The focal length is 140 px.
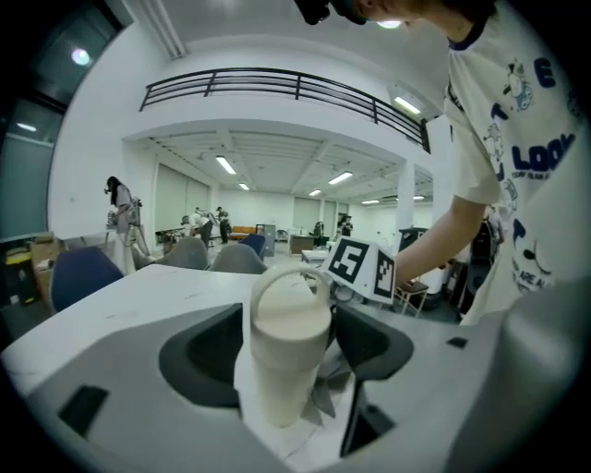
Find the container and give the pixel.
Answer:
(287, 341)

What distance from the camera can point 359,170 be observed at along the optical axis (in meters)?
3.497

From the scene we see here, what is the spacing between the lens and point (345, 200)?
16.849 feet

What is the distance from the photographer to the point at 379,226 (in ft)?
15.631

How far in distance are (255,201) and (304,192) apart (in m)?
1.927

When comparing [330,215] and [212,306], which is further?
[330,215]

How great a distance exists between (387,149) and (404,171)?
585 mm

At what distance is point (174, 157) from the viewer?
8.994ft

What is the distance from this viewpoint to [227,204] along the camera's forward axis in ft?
16.677

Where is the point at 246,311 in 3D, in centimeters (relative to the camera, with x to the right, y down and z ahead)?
(-12.0, 19.3, 32.0)

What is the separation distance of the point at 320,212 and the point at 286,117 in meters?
3.922

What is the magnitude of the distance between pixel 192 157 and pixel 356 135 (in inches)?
157.86

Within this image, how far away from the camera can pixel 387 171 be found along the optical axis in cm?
291.8

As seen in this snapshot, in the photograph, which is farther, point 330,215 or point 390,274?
point 330,215

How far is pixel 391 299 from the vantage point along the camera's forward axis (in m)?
0.151

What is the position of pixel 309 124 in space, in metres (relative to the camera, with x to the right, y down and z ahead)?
(0.235, -1.578, 1.632)

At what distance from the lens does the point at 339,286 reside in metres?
0.177

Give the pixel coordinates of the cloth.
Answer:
(331,381)

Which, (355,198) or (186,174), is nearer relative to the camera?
(186,174)
